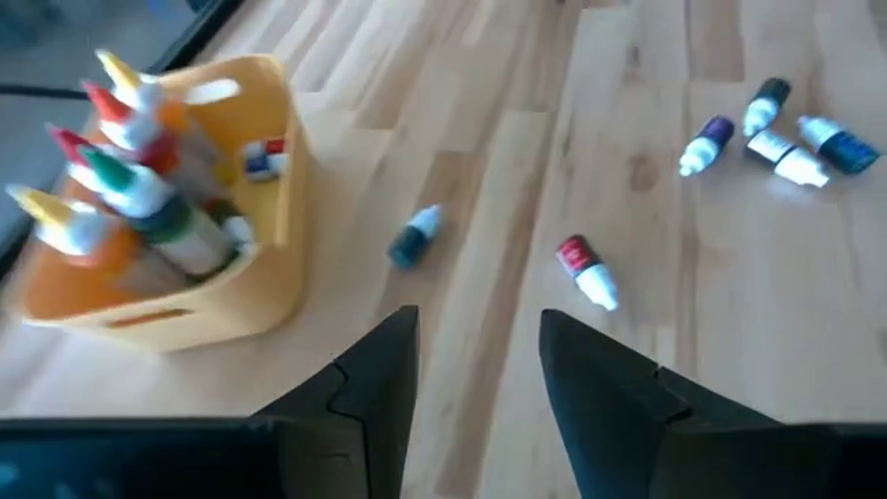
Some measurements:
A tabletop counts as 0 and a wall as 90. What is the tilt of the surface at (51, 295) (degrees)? 57
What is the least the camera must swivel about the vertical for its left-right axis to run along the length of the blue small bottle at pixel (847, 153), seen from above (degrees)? 69
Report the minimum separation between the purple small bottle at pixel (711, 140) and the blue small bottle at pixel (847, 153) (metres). 0.042
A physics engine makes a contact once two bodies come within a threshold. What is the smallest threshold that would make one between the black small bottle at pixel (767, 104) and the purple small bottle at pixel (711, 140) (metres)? 0.011
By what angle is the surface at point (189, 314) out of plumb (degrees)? 4
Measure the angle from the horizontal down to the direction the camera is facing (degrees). 56
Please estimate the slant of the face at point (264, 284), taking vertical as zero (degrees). 10
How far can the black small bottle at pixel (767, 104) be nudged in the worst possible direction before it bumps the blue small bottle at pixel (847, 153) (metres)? 0.013
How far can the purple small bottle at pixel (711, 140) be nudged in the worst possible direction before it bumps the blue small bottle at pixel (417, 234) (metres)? 0.161
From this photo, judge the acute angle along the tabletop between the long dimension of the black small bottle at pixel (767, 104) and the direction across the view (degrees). 54
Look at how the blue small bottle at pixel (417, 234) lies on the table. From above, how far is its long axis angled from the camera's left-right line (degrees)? 56
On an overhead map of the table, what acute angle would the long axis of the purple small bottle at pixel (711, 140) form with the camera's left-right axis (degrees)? 45
